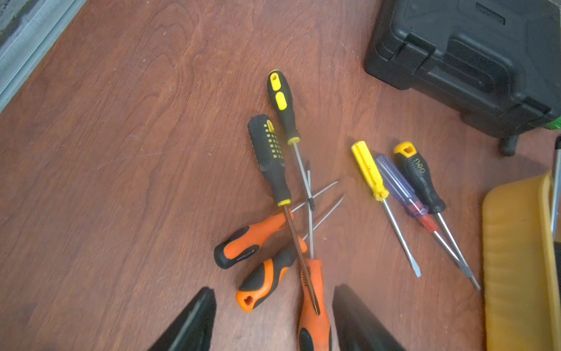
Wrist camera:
How far vertically does the yellow screwdriver at (363, 156) sit from the gripper's forward line, in the gripper's own frame? I need it in centimeters. Up by 0.8 centimeters.
How much farther forward along the tool axis is the yellow screwdriver at (363, 156) than the fingertips? I need it in centimeters. 15.2 centimeters.
How far must I translate sideways so my jaws align with the orange-handled screwdriver at (242, 244)? I need it in centimeters. Left by 3.1 centimeters.
Checking alignment with the yellow screwdriver at (363, 156): does the arm go left or right? Right.
Along the gripper's pointing direction, would the orange-handled screwdriver at (242, 244) lie beyond a 4 centimeters advance? Write 1 for yes and 0 for no. 1
